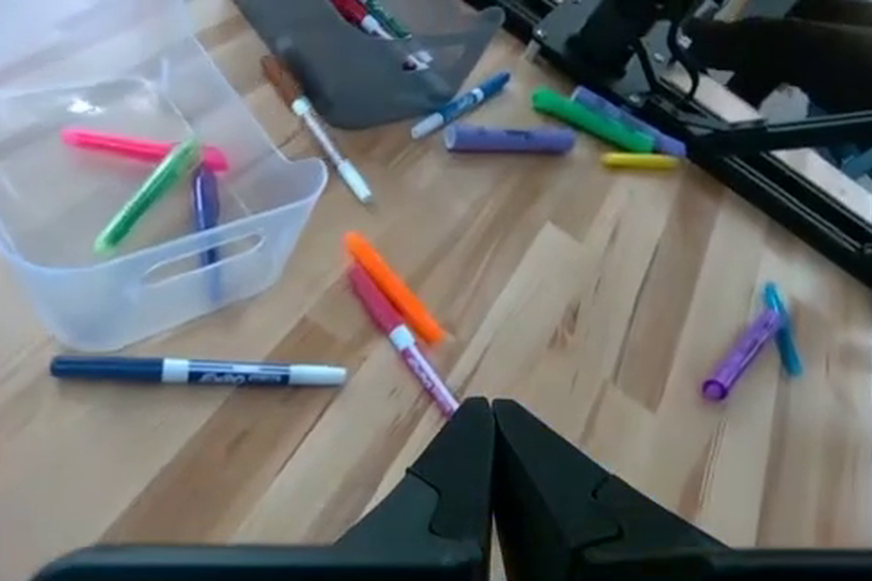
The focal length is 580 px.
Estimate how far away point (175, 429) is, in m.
0.275
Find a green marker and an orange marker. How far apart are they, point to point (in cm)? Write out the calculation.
Green marker: at (551, 105), depth ≈ 51.4 cm
Orange marker: at (362, 252), depth ≈ 35.9 cm
Gap in the image plane ≈ 20.9 cm
Depth gap = 51.4 − 35.9 = 15.5 cm
Straight-line distance = √(gap in the image plane² + depth gap²) = √(20.9² + 15.5²) = 26.0 cm
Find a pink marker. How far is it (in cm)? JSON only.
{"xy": [387, 317], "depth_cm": 34.4}
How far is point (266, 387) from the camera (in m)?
0.302
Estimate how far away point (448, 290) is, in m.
0.379
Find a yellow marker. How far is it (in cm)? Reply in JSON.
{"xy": [617, 160], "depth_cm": 51.7}
